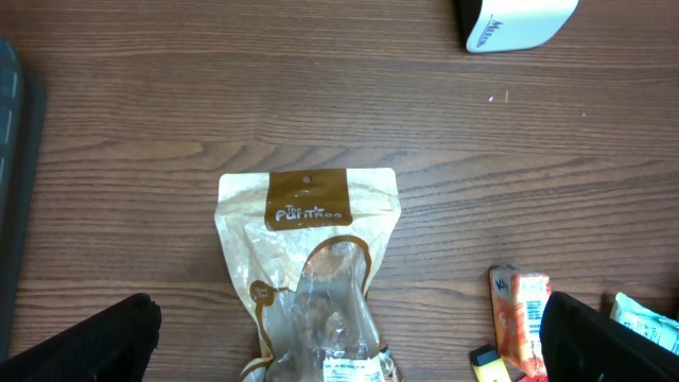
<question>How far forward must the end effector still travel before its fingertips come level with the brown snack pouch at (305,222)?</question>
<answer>16.5 cm</answer>
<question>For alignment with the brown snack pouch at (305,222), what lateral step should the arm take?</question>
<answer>Left: 2.8 cm</answer>
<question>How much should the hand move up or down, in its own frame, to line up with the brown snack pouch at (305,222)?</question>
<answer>Down: 7.0 cm</answer>
